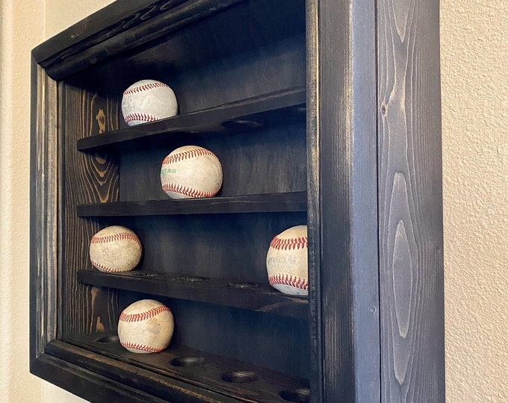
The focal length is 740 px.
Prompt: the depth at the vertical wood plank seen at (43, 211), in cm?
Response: 106.8 cm.

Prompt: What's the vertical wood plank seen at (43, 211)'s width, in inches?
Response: 1.4 in.

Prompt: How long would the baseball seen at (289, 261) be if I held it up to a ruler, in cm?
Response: 7.3 cm.

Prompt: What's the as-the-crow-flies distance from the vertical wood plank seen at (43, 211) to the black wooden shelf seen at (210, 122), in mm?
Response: 338 mm.

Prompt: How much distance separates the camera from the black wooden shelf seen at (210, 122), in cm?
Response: 87.0 cm.

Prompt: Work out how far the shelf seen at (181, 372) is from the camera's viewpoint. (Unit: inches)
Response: 35.5 in.

